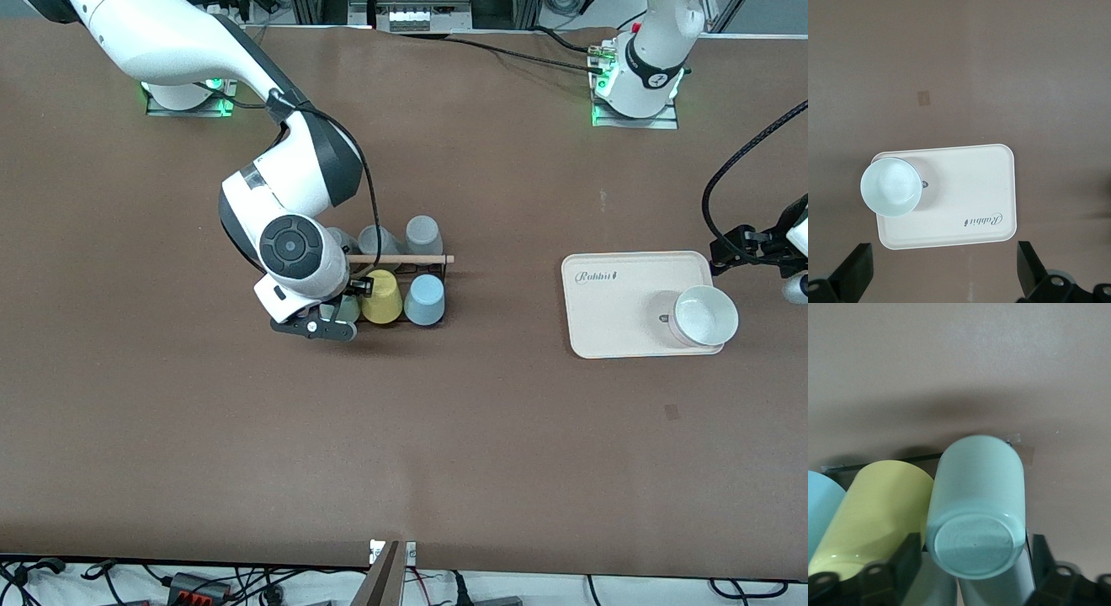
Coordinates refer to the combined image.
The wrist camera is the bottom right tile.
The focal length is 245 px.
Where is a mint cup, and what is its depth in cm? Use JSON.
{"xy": [977, 498], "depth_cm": 13.7}
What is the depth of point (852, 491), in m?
0.18
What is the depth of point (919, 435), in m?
0.28
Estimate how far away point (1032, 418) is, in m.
0.27
